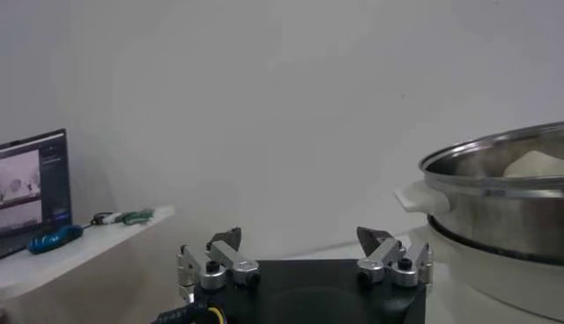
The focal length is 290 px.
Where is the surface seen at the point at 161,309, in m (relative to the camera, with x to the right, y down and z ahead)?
(-0.337, 0.396, 0.787)

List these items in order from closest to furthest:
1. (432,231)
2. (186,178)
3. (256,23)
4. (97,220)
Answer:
(432,231), (97,220), (256,23), (186,178)

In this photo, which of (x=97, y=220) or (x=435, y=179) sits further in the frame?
(x=97, y=220)

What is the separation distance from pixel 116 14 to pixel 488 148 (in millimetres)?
836

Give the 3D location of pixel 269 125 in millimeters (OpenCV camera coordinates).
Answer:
(-37, -94, 694)

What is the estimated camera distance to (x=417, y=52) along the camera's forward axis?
63.5cm

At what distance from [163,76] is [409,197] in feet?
2.06

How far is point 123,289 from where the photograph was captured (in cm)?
78.6

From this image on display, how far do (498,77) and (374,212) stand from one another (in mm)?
396

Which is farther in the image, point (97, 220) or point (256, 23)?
point (256, 23)

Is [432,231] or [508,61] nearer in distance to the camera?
[432,231]

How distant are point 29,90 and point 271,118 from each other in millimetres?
638

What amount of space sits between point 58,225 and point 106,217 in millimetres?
124

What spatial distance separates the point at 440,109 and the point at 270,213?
0.46m

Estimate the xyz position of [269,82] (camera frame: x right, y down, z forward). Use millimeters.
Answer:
(-36, -194, 680)

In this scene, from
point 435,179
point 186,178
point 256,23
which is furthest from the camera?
point 186,178

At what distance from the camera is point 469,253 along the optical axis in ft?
0.94

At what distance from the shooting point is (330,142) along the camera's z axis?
685 millimetres

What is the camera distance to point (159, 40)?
0.69 m

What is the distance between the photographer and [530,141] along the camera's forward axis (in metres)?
0.43

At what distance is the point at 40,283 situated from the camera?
340 millimetres

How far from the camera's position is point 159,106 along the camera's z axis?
71.5cm

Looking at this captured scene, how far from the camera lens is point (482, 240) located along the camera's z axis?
0.27 meters
